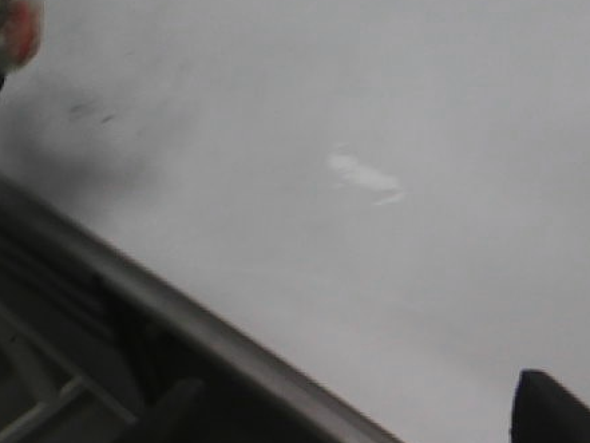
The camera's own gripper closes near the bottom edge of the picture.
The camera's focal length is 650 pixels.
The lateral shift required before the jaws line up with the rail at <268, 380> is 5.0 centimeters to the left.
From where the picture was taken, the rail at <268, 380> is about 35.4 centimeters away.
